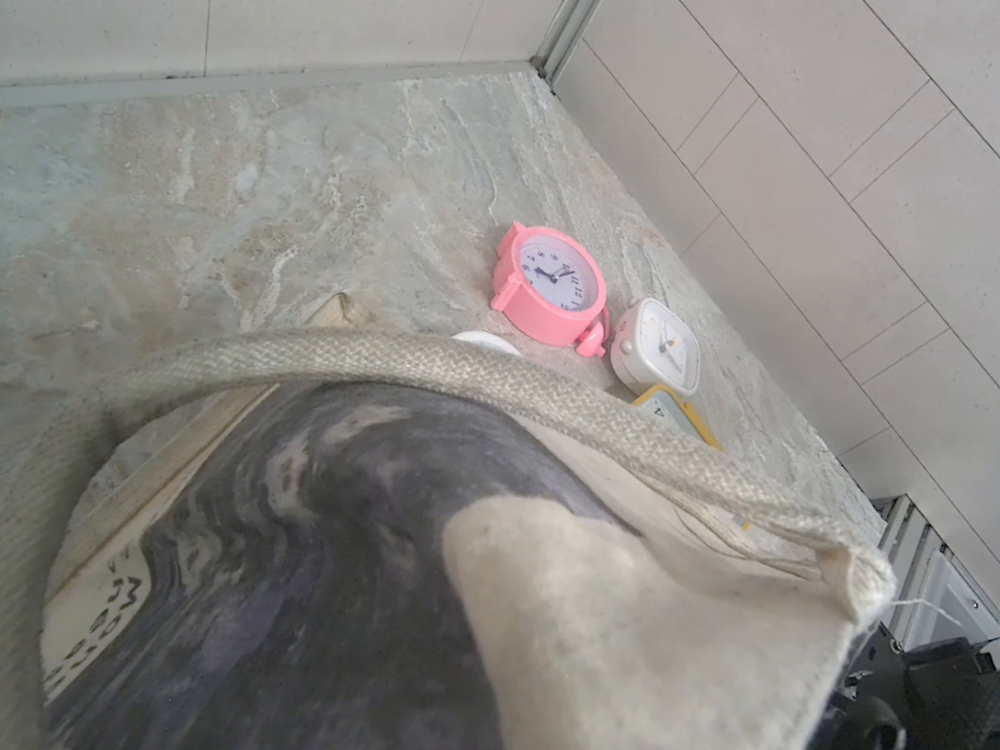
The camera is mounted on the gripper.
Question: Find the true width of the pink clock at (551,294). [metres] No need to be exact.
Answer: ~0.11 m.

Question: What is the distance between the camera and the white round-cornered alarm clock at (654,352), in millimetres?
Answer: ~596 mm.

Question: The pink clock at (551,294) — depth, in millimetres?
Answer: ~567 mm.

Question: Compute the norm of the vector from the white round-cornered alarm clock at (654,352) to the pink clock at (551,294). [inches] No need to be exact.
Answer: ~4 in.

